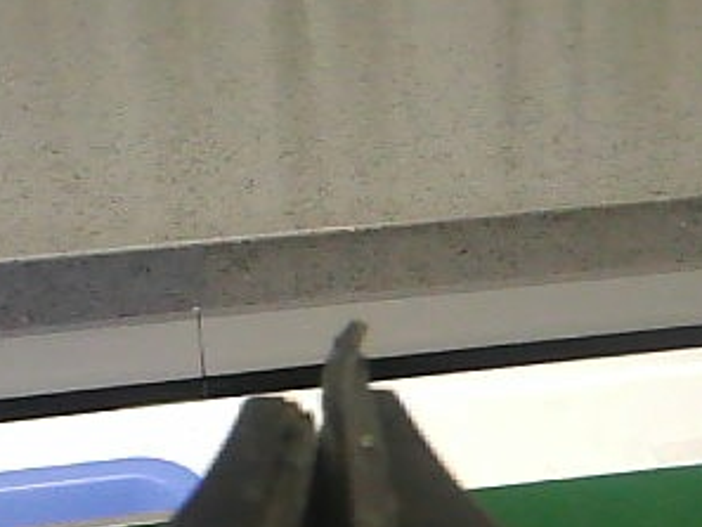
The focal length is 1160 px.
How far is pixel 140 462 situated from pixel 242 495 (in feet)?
1.46

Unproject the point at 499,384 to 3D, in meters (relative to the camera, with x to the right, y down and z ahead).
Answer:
(0.080, 0.065, 0.631)

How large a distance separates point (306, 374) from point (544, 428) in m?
0.13

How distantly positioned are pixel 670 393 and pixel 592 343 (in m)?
0.05

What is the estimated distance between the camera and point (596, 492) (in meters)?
0.44

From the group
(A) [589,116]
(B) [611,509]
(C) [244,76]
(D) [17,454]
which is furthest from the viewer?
(C) [244,76]

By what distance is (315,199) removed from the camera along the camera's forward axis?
61.8 centimetres

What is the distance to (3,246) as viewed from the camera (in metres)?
0.58

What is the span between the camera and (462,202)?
609 mm

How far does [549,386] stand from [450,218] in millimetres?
109

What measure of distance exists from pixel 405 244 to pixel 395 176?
63 millimetres

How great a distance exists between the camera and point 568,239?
1.977 feet

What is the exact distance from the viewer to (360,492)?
95 mm

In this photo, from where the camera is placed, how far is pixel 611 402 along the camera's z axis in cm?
61.2

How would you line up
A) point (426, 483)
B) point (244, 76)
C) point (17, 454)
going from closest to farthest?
point (426, 483) < point (17, 454) < point (244, 76)

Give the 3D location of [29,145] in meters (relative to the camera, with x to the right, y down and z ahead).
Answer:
(-0.195, -0.072, 0.696)

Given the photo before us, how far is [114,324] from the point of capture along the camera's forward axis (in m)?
0.60

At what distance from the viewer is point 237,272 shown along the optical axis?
23.14 inches

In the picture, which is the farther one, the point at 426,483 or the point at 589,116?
the point at 589,116

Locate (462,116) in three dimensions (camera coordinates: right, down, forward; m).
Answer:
(0.069, -0.091, 0.715)

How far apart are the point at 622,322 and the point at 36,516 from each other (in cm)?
32.4

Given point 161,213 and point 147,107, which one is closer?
point 161,213
